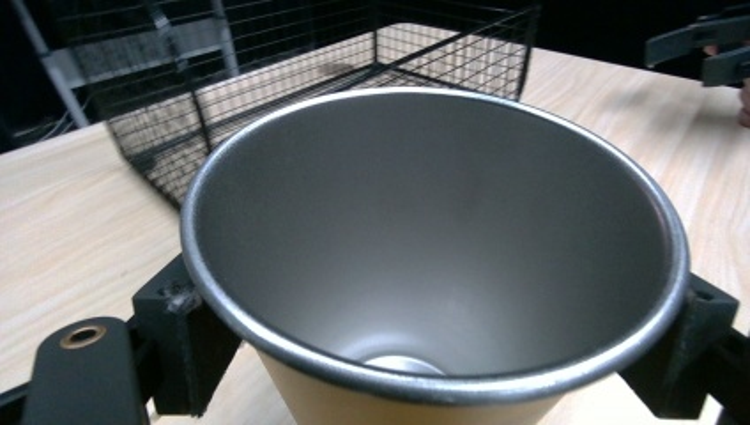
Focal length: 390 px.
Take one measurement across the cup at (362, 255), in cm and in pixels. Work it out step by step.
Real size: about 7.1 cm
Edge pixels: (184, 255), (687, 255)
Size in the image = 687 - 184 = 503 px
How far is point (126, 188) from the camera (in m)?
0.310
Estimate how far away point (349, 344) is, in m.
0.136
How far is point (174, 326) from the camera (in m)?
0.064
